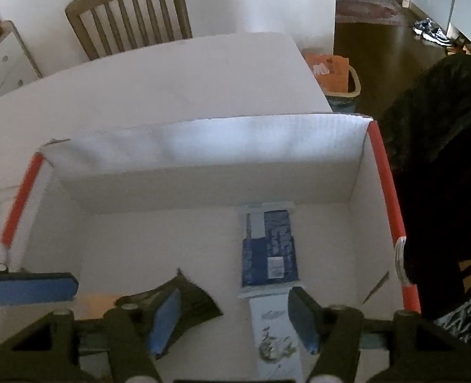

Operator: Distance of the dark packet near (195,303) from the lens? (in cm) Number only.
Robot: 22.9
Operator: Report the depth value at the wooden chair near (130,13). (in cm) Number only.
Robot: 101.4
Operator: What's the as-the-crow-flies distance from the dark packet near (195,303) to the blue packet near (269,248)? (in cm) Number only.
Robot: 7.3
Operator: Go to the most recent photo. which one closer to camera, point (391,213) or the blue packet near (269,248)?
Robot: point (391,213)
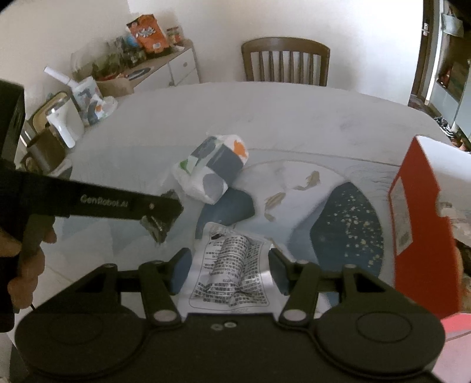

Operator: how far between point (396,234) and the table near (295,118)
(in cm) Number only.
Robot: 29.4
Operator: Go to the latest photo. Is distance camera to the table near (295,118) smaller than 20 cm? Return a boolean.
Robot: False
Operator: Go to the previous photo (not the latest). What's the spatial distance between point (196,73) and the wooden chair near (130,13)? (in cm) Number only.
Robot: 83.3
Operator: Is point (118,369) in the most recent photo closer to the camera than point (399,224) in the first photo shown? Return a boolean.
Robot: True
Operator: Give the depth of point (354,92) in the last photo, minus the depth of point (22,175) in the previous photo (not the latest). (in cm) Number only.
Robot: 8.1
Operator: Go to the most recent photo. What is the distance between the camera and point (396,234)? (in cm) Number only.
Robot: 21.9
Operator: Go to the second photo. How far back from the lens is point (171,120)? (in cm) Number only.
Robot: 47.0
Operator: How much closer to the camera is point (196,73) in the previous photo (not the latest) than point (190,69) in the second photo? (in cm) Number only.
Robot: 59.0
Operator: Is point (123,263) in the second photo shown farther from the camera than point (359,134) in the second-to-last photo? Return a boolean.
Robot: True
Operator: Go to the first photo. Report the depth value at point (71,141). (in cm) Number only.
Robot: 23.2
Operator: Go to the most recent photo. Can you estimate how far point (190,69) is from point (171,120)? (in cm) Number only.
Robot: 78.7
